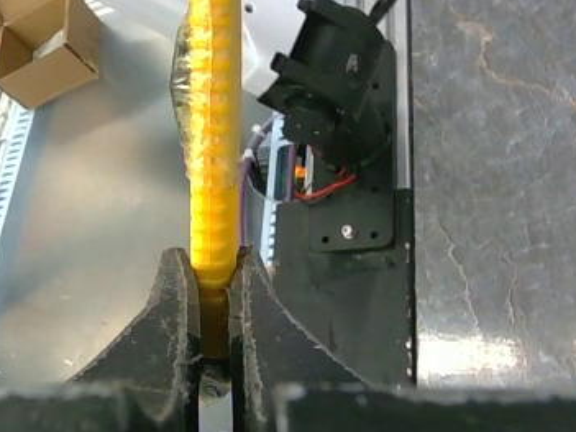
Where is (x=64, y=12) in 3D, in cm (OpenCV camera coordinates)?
(-27.7, -25.3, 76.3)

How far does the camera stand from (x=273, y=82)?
16.77 inches

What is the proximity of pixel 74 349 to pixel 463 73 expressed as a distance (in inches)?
16.83

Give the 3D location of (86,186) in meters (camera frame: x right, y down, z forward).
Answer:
(-0.219, -0.032, 0.679)

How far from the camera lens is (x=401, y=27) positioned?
0.589m

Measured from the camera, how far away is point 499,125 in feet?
1.679

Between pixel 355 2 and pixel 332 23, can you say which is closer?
pixel 332 23

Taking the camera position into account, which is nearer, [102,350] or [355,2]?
[102,350]

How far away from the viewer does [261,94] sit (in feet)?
1.443

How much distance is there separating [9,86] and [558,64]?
59.5 cm

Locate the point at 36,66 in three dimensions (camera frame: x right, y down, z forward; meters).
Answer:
(-0.293, -0.174, 0.718)

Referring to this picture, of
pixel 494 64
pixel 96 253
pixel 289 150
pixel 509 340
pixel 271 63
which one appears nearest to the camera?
pixel 271 63

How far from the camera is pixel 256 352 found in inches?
3.55

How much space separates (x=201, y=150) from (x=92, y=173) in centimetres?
59.9

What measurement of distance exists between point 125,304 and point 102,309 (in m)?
0.027

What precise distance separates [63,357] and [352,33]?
1.308ft

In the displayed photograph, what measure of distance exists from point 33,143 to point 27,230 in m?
0.121

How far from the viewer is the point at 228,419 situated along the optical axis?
0.500m

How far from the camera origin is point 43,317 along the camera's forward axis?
0.629 m

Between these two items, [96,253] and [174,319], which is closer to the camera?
[174,319]

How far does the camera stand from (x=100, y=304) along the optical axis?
0.605m

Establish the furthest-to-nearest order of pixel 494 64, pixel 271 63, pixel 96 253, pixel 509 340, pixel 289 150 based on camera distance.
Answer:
pixel 96 253, pixel 289 150, pixel 494 64, pixel 509 340, pixel 271 63

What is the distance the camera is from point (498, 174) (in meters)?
0.496
